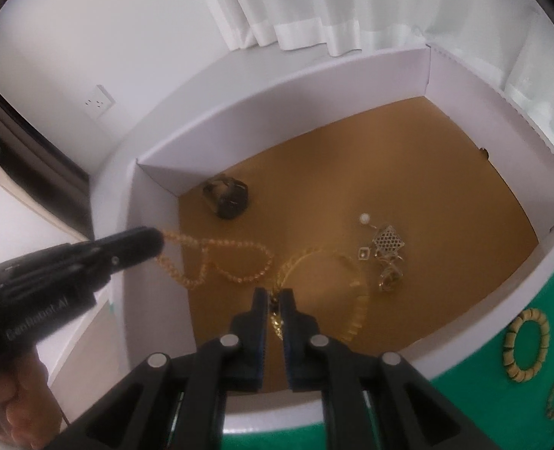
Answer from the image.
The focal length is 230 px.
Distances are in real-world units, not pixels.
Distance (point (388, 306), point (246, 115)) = 26.6 centimeters
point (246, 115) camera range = 26.5 centimeters
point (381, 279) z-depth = 19.7 centimeters
